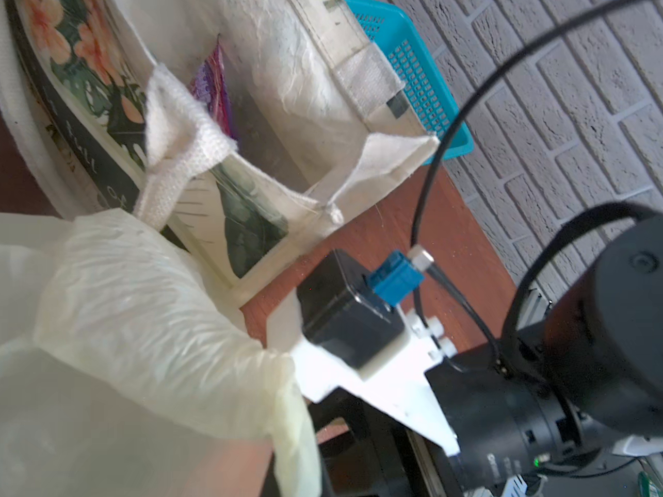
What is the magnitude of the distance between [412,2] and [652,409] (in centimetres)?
76.9

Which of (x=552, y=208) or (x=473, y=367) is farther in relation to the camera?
(x=552, y=208)

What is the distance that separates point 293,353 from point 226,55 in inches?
9.69

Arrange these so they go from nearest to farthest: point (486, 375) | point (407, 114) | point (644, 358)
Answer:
point (644, 358) < point (486, 375) < point (407, 114)

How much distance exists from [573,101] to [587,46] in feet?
0.247

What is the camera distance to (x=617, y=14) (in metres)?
0.551

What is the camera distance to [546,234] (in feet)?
2.387

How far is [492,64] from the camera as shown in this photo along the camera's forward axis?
0.666 m

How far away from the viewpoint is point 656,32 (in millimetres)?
535

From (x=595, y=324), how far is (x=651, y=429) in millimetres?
41

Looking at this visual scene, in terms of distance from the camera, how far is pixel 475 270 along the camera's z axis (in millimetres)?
673

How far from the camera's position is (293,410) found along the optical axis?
0.087 metres

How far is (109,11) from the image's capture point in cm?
12.7

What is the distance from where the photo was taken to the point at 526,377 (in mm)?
165

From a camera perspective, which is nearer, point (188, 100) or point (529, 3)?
point (188, 100)

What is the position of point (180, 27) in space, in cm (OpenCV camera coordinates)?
(-13.1, -17.8, 28.8)

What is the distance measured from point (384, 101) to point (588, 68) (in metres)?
0.539

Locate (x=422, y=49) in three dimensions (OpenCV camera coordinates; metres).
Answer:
(0.148, -0.312, 0.603)

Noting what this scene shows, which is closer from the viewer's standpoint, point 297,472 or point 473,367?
point 297,472

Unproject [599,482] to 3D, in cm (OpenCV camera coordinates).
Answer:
(45.7, 37.7, 64.7)

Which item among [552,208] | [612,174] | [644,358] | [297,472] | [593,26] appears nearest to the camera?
[297,472]

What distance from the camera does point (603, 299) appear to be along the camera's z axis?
114 millimetres

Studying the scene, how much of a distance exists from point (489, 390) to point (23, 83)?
1.048ft
